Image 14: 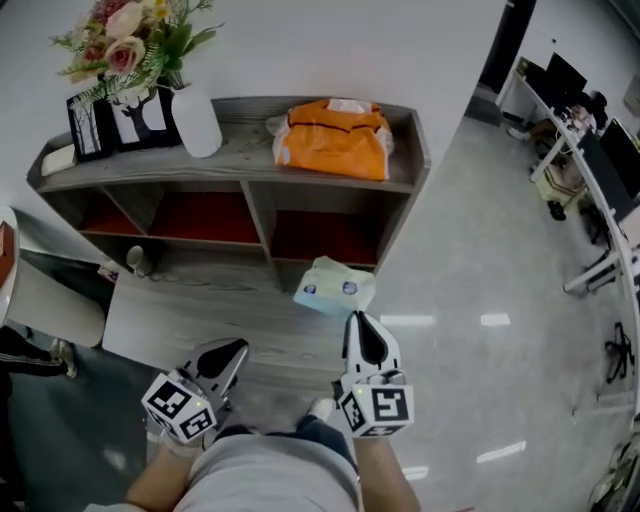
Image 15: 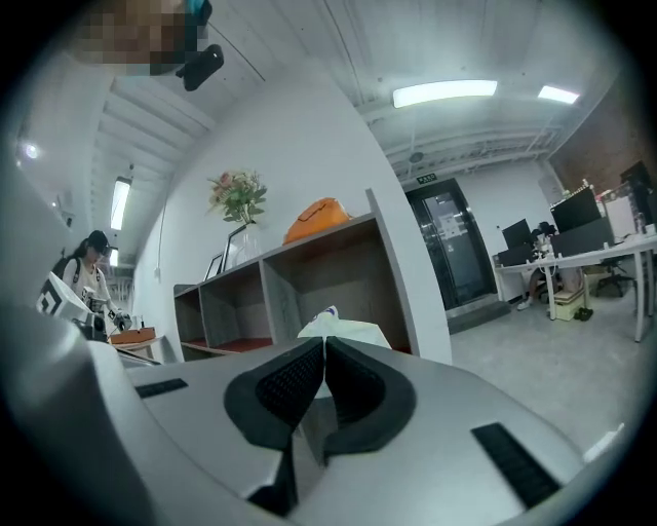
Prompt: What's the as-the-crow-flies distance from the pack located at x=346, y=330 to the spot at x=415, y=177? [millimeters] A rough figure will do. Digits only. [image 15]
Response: 3043

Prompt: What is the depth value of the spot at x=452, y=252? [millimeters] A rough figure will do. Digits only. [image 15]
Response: 2621

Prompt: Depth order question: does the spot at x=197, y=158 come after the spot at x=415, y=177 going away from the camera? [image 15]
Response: No

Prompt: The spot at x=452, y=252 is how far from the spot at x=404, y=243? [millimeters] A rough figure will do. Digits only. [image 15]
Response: 3226

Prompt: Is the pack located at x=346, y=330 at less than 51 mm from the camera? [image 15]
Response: No

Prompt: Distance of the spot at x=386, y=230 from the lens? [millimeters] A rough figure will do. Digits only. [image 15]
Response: 238

